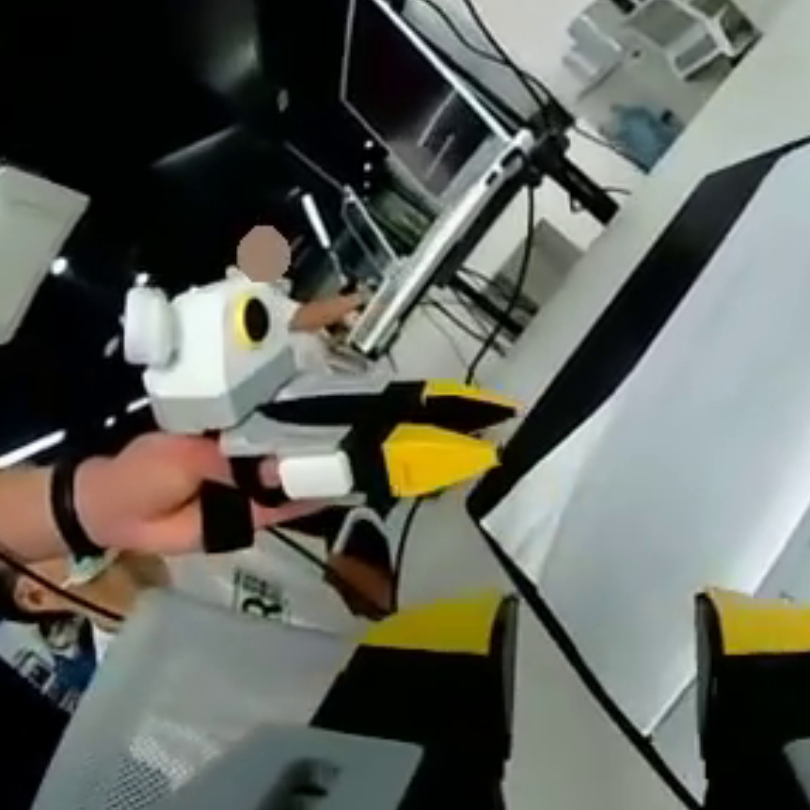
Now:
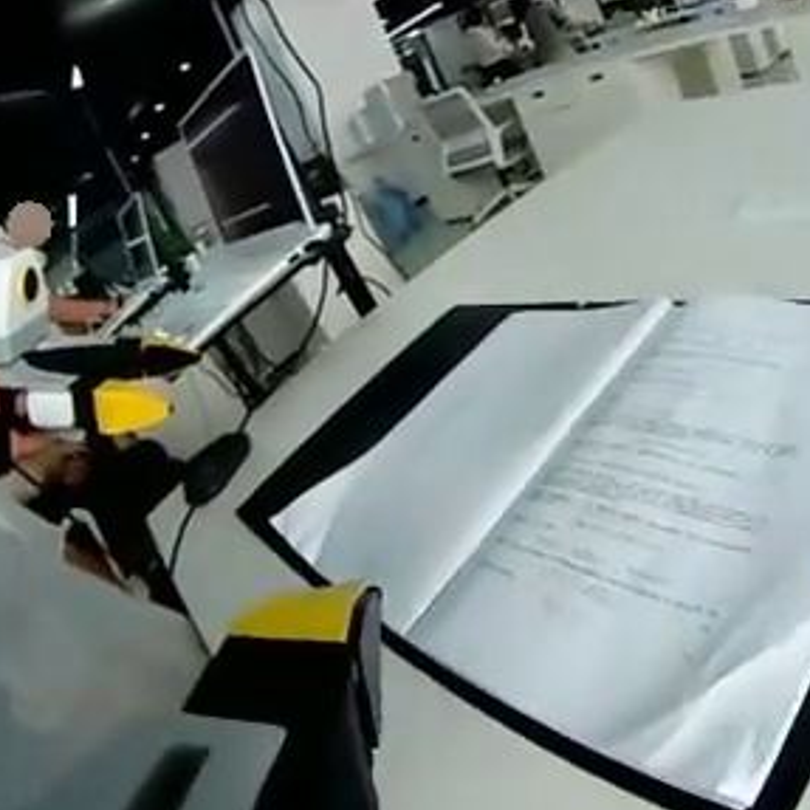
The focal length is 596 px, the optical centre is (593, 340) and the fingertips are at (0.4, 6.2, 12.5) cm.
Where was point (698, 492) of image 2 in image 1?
out of view
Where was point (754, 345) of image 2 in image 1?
out of view
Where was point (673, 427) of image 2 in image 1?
out of view
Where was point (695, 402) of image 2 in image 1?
out of view
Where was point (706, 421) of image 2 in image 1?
out of view
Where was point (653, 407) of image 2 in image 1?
out of view
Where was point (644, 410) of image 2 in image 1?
out of view
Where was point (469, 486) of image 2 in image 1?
[766, 416]
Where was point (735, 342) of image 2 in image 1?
out of view
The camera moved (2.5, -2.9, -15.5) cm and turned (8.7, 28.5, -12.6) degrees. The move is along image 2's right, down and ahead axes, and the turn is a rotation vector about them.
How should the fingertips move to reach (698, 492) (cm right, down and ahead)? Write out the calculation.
Match in image 1: out of view, so can't triangulate
Depth by eye ≈ 27.9 cm
Right of the camera ≈ 5.1 cm
Down from the camera ≈ 7.3 cm
From the fingertips = (right, down, depth) − fingertips = (5.1, 7.3, 27.9) − (0.4, 6.2, 12.5) = (4.7, 1.1, 15.4) cm
Would the fingertips close on that exact spot? no
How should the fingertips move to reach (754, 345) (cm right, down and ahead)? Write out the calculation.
Match in image 1: out of view, so can't triangulate
Depth by eye ≈ 36.0 cm
Right of the camera ≈ 10.0 cm
Down from the camera ≈ 0.3 cm
From the fingertips = (right, down, depth) − fingertips = (10.0, 0.3, 36.0) − (0.4, 6.2, 12.5) = (9.6, -5.9, 23.5) cm
Would the fingertips close on that exact spot? no
